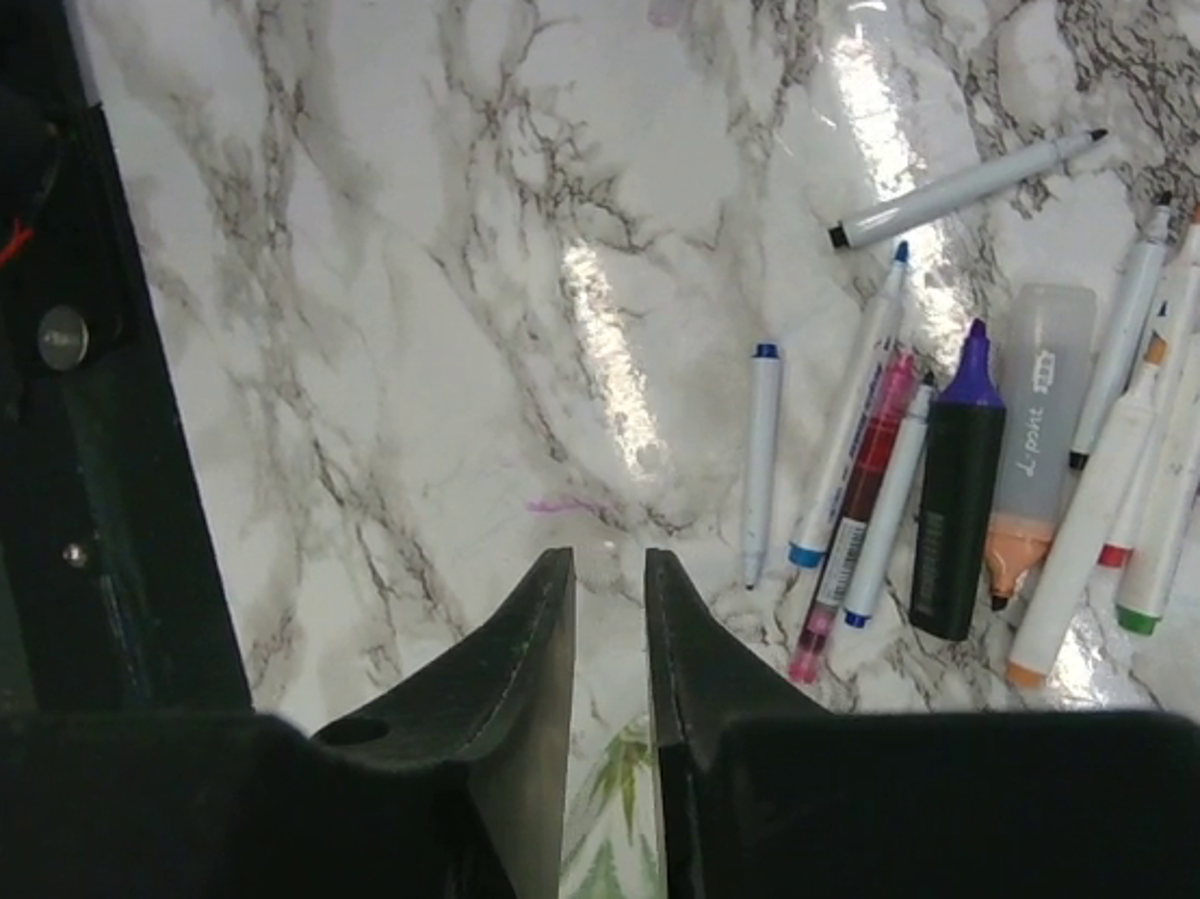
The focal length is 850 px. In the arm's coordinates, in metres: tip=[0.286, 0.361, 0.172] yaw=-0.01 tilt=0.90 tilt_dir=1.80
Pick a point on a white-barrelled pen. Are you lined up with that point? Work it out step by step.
White-barrelled pen: pixel (765, 367)
Where the gripper would land if lowered vertically: (750, 512)
Error right in the picture ≈ 0.006 m
Error up in the picture ≈ 0.050 m
Picture right, in the arm's axes = (cos(yaw), sin(yaw)) = (cos(-0.01), sin(-0.01)) = (1.000, -0.010)
Picture up, in the arm's axes = (-sin(yaw), cos(yaw)) = (0.010, 1.000)
Move = error right × picture right + error up × picture up = 0.006 × (1.000, -0.010) + 0.050 × (0.010, 1.000) = (0.007, 0.050) m
Target = tip + move = (0.286, 0.361) + (0.007, 0.050) = (0.293, 0.411) m
Length of the move = √(0.007² + 0.050²) = 0.050 m
Lined up (within 0.02 m)? 0.050 ≥ 0.02, so no
